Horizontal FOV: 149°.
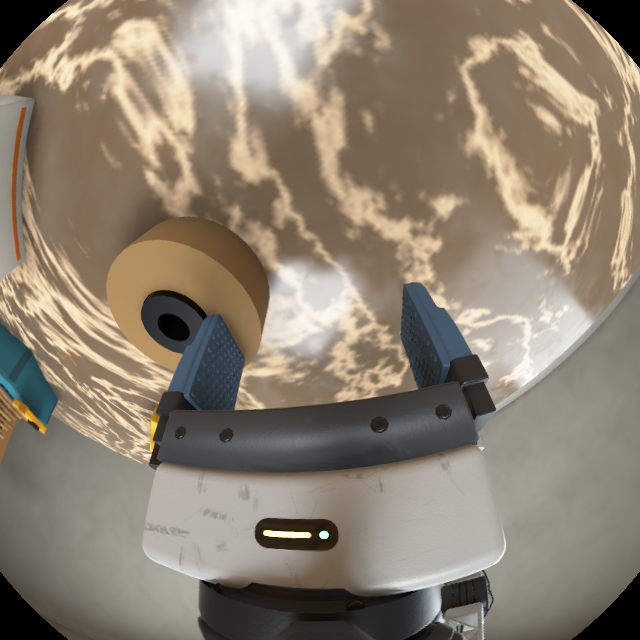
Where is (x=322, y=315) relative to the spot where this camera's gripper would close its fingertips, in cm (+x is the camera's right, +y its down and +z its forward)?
(0.5, -0.6, 4.1)

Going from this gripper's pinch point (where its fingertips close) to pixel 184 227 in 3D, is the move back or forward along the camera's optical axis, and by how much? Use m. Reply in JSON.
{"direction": "back", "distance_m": 0.023}

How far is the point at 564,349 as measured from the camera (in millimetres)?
221

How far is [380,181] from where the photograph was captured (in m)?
0.11

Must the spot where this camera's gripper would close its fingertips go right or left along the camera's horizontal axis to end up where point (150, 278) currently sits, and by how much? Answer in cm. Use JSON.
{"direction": "left", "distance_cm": 8.7}

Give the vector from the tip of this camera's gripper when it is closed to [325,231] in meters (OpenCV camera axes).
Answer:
(0.006, -0.053, 0.001)

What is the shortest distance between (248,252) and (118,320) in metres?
0.10

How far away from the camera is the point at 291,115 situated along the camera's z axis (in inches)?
3.51

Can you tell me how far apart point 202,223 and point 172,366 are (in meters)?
0.10

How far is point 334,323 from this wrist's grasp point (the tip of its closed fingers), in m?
0.05

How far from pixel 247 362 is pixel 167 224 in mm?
97

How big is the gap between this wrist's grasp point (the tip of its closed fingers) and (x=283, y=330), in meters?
0.06

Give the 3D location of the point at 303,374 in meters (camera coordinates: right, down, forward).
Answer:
(-0.015, 0.049, 0.216)

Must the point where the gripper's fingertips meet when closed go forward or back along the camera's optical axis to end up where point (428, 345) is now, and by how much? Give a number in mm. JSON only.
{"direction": "back", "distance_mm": 42}

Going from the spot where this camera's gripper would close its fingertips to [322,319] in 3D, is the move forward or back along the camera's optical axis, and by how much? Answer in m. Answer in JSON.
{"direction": "forward", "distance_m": 0.043}

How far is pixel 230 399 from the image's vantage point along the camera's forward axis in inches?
4.66

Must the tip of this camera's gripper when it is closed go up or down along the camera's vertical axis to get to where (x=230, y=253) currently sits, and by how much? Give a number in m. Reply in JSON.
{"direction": "up", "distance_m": 0.037}

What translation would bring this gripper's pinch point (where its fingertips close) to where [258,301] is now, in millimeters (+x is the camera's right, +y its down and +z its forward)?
(-30, -13, -3)

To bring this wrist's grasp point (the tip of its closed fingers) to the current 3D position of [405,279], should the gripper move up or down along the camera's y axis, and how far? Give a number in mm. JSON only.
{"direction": "up", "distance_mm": 30}

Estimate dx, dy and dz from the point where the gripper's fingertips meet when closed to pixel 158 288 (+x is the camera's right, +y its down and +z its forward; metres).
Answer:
(-0.084, -0.020, -0.020)
